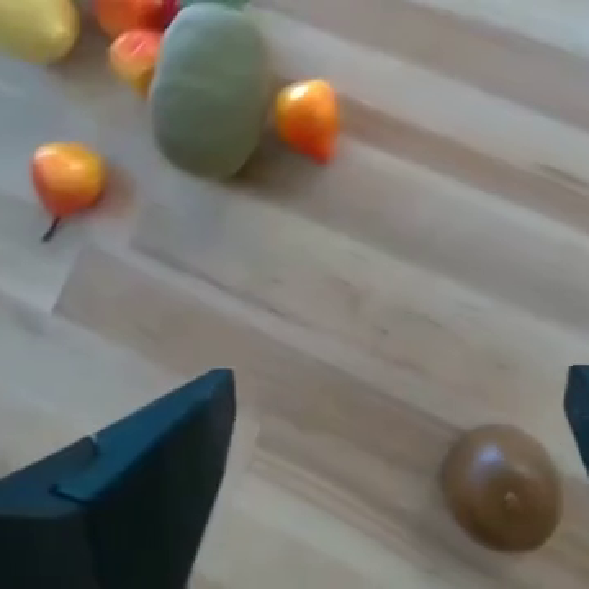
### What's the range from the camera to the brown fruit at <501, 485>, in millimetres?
203

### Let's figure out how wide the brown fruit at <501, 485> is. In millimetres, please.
50

